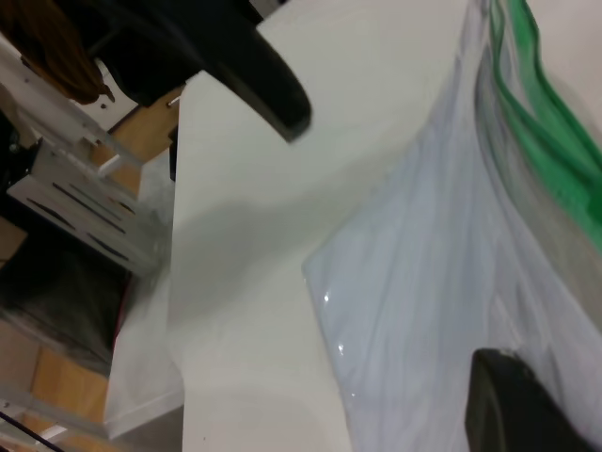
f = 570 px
Q1. What's the camera depth reading for the white rack at (75, 199)? Measure in millimetres. Answer in a sentence.
A1. Looking through the camera, the white rack at (75, 199) is about 1029 mm away.

Q2. How far away from the viewer does point (422, 51) sit? Measure in millimetres. Answer in a sentence.
A2. Looking through the camera, point (422, 51) is about 448 mm away.

Q3. For the log: distance between the white rack at (75, 199) and point (422, 51)? Measure in millimetres. Answer in a sentence.
A3. The vector from the white rack at (75, 199) to point (422, 51) has a length of 765 mm.

Q4. Is point (330, 59) more than 700 mm from where the picture was taken? (Y/N)
A4. N.

